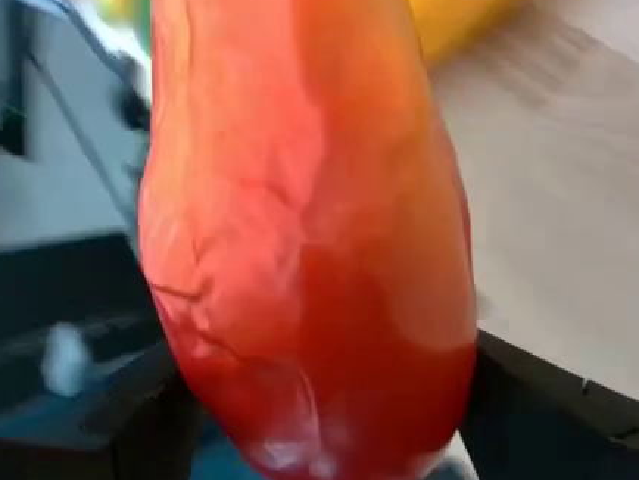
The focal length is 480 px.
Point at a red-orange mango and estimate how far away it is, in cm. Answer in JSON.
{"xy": [304, 242], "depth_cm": 6.8}
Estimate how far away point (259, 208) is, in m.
0.069
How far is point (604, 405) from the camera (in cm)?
6.5
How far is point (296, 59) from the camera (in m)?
0.067
